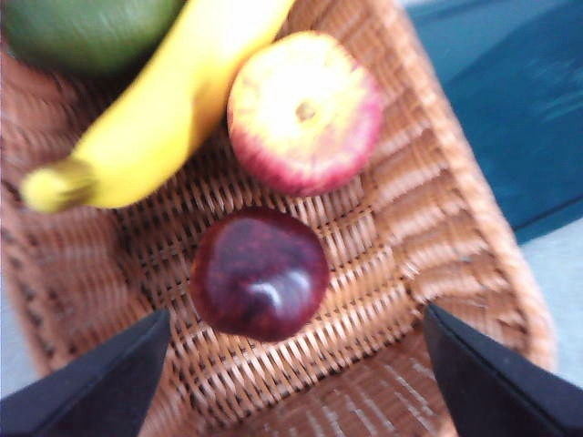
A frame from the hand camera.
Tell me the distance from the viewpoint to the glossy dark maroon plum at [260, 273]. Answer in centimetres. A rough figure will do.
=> 16
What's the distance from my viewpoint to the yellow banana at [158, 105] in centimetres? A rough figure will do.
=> 18
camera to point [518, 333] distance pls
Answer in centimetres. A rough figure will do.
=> 18
